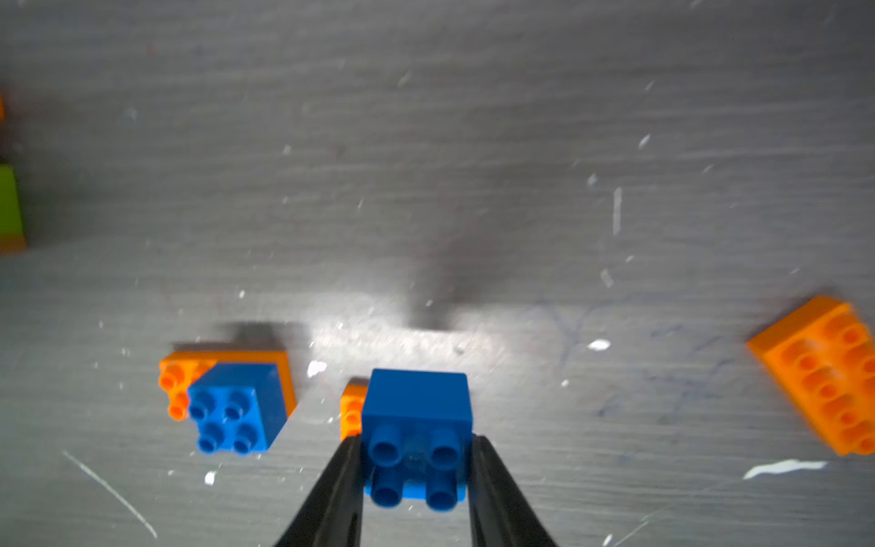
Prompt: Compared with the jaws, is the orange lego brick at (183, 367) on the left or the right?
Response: left

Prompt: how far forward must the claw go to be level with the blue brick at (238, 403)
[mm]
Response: 31 millimetres

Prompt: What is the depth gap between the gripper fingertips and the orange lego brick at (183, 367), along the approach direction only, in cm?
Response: 5.3 centimetres

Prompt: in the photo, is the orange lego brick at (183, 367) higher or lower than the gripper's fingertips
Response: higher

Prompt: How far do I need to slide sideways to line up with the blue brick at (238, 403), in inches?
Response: 3.2 inches to the left

